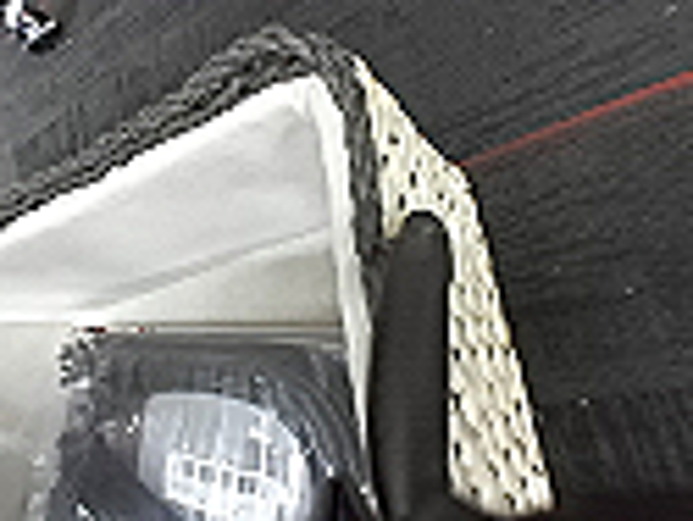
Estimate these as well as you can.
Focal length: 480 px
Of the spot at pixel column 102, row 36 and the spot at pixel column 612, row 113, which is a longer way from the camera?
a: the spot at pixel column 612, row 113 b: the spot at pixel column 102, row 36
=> b: the spot at pixel column 102, row 36
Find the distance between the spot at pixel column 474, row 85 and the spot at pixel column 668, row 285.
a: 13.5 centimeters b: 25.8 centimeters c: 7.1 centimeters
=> b: 25.8 centimeters
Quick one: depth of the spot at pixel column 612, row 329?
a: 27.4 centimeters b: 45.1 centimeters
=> b: 45.1 centimeters
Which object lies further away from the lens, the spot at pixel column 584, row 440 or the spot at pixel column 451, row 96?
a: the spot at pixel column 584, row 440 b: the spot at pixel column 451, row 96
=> b: the spot at pixel column 451, row 96
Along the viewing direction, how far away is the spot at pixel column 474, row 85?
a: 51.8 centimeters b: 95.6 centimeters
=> a: 51.8 centimeters
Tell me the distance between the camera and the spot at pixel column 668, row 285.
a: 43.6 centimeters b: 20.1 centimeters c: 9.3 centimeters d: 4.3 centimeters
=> a: 43.6 centimeters
